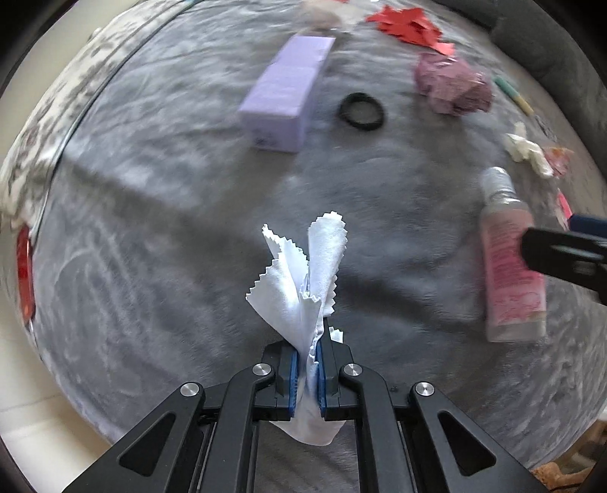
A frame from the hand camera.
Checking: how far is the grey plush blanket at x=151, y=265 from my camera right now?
roughly 141mm
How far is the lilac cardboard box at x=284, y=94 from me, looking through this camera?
roughly 121mm
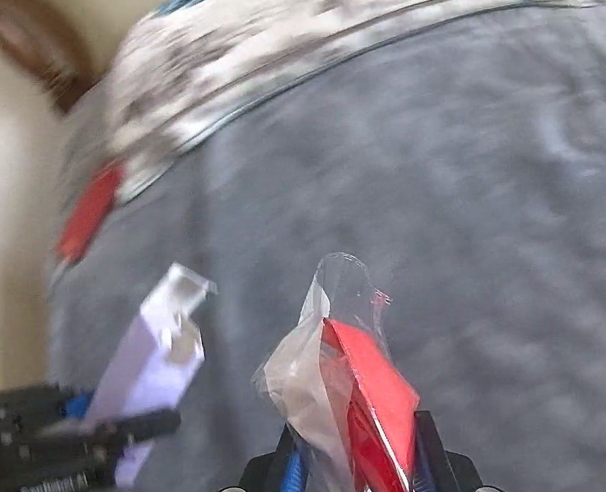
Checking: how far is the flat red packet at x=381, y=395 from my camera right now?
roughly 95mm
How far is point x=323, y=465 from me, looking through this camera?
roughly 93mm
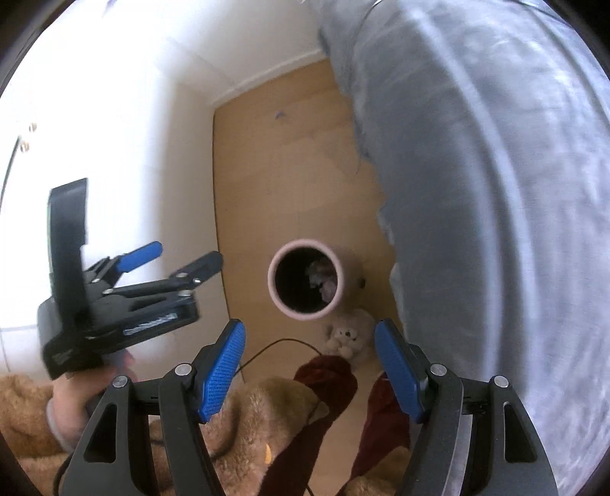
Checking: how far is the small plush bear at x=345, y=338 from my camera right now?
roughly 631mm
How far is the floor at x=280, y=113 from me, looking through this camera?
roughly 790mm
